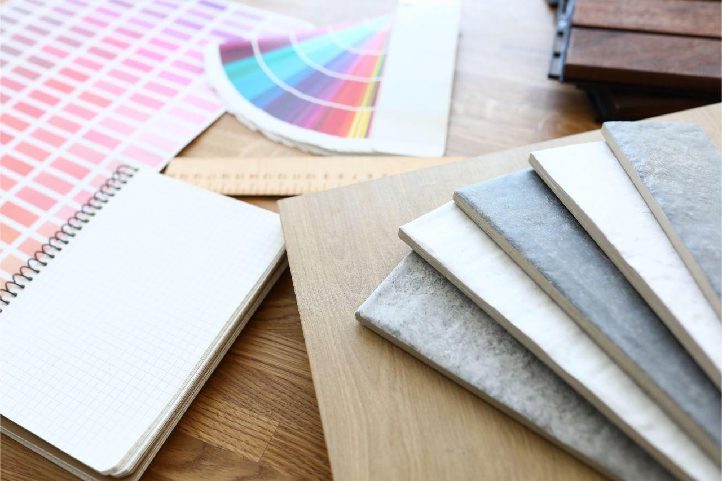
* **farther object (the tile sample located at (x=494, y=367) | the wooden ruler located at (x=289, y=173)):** wooden ruler
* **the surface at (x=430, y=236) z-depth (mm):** 381
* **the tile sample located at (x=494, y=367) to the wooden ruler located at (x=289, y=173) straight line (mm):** 181
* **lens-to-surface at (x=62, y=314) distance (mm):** 410
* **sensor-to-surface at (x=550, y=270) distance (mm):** 354
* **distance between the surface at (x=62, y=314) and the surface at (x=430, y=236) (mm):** 176
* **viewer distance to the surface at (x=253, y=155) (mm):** 499
